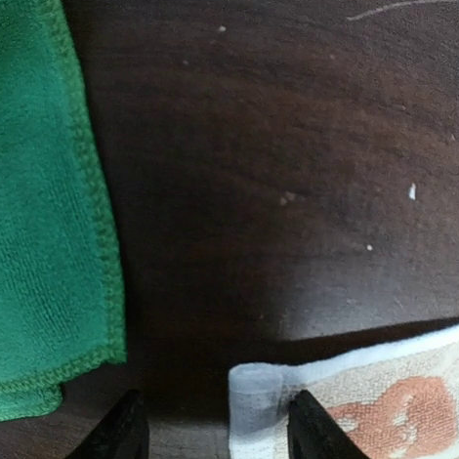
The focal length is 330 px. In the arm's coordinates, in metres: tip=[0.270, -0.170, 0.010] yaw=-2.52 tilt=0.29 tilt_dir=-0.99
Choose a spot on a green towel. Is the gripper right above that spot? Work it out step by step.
Green towel: pixel (9, 290)
Going straight down, the gripper lands at: (217, 400)
Gap right in the image ≈ -0.061 m
Gap up in the image ≈ 0.038 m
Image right, in the arm's axes = (cos(yaw), sin(yaw)) = (cos(-2.52), sin(-2.52)) = (-0.813, -0.582)
Image up, in the arm's axes = (-sin(yaw), cos(yaw)) = (0.582, -0.813)
Move = gap right × image right + gap up × image up = -0.061 × (-0.813, -0.582) + 0.038 × (0.582, -0.813) = (0.072, 0.005) m
Goal = tip + move = (0.270, -0.170) + (0.072, 0.005) = (0.342, -0.165) m
Length of the move = √(0.072² + 0.005²) = 0.072 m
Lined up (within 0.02 m)? 0.072 ≥ 0.02, so no
